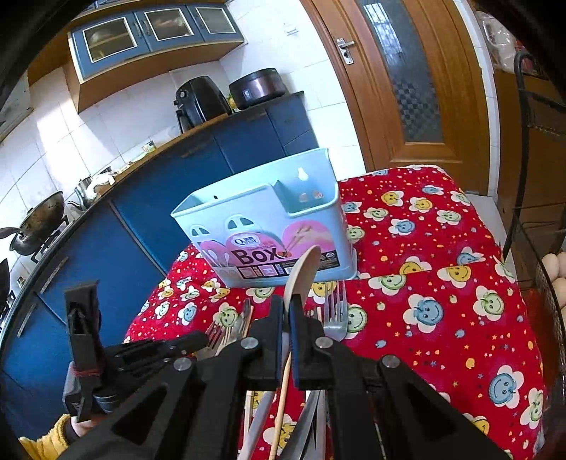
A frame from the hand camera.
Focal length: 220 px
How far into the scene is the spot at (393, 216), counting from the camera? (Unit: cm) Reply in plain English.
From the viewpoint of this photo, the spot at (393, 216) is 29.2 centimeters away.
How far does the spot at (318, 283) lie from the point of view of this shot? (Unit: cm) Reply in plain English.
The camera's distance to the spot at (318, 283) comes out to 23.8 centimeters.
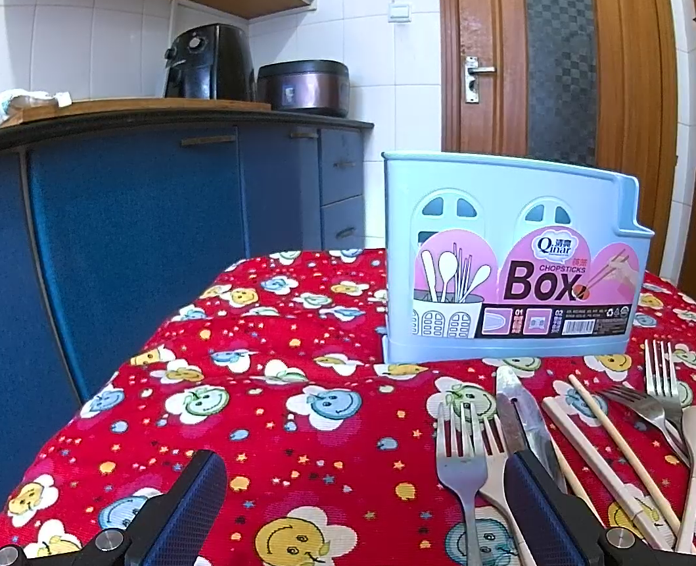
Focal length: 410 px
How far into the scene is the spot at (165, 560), counting from the camera? (Unit: cm) Reply in plain English.
From the viewpoint of this photo, the spot at (165, 560) is 6.3 centimeters away.
How far does the spot at (111, 345) lie from the point of view of this shot? (Unit: cm) Reply in plain English.
The camera's distance to the spot at (111, 345) comes out to 53.4 centimeters.
